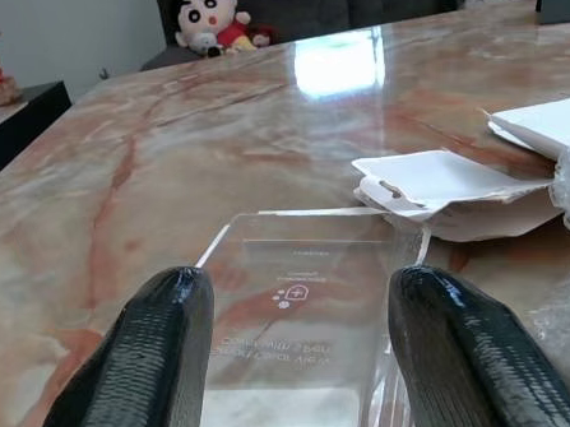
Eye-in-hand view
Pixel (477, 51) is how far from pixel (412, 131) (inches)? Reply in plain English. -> A straight line from pixel (412, 131) to pixel (477, 51) would be 10.1 in long.
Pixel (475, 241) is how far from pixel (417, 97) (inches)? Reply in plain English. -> A straight line from pixel (417, 97) to pixel (475, 241) would be 10.3 in long.
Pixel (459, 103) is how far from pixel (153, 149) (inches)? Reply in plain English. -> A straight line from pixel (153, 149) to pixel (459, 103) would be 10.9 in long.
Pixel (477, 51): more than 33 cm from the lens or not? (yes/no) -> Yes.
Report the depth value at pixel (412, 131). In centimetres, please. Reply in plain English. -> The depth of pixel (412, 131) is 41.3 cm.
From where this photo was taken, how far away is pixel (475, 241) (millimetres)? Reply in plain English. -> Pixel (475, 241) is at a depth of 257 mm.
